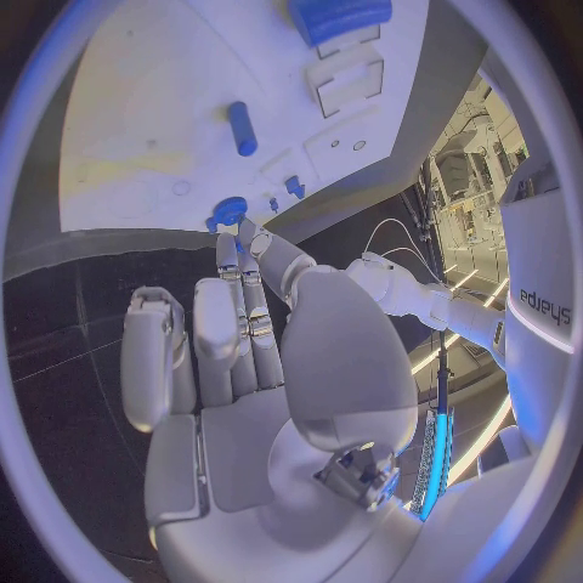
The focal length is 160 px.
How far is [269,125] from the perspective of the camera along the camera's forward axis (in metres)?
0.142

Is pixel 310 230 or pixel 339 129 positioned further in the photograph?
pixel 310 230

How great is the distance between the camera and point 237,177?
0.674 ft

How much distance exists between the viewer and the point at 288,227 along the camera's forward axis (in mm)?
520

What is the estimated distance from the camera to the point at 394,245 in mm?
636

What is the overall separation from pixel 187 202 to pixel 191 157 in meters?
0.078

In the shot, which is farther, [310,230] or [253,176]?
[310,230]

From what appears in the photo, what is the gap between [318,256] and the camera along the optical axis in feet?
2.501

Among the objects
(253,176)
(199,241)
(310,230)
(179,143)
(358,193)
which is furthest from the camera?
(310,230)

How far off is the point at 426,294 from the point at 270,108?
1.652ft

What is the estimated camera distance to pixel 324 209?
48.5cm

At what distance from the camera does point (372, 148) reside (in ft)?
0.747

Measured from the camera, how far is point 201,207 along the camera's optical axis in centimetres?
23.0

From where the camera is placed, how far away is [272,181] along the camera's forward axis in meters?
0.243

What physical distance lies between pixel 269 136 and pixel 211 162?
0.070 meters

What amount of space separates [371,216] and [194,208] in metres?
0.696

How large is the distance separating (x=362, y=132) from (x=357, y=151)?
0.136ft

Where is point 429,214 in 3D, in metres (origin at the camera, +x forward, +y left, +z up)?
(0.531, -0.630, 0.267)

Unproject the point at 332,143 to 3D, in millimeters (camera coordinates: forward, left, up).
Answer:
(195, -66, 167)

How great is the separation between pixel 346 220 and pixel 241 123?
2.229 feet

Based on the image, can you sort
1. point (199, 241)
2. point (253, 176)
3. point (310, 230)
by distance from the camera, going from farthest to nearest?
point (310, 230) > point (199, 241) > point (253, 176)

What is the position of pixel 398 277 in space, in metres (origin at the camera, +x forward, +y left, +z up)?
(0.334, -0.266, 0.024)

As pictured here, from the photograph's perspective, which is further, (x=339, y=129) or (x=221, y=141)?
(x=339, y=129)
